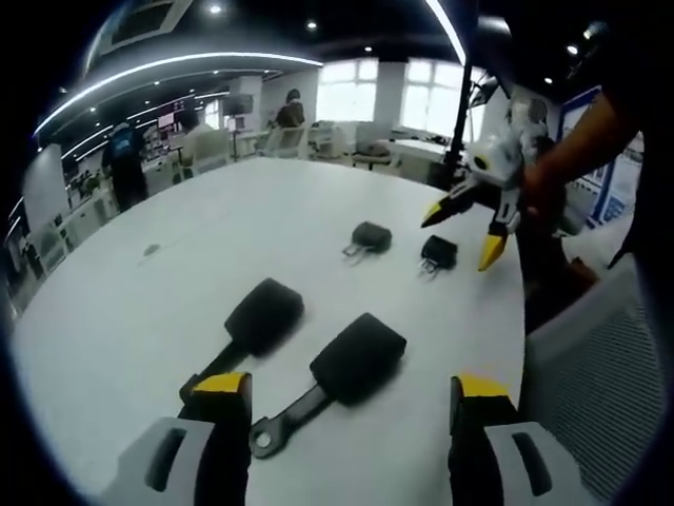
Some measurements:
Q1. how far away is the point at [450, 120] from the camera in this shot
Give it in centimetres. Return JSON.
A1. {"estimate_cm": 340.8}

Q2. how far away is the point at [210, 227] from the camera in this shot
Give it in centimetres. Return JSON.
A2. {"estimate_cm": 38.2}

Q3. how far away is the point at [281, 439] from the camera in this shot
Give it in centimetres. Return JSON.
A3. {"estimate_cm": 12.9}

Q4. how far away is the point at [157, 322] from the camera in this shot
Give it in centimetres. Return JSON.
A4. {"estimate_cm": 19.8}

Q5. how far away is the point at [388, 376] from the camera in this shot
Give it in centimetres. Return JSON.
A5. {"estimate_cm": 18.2}

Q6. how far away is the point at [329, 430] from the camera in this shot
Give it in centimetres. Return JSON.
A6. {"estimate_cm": 14.2}

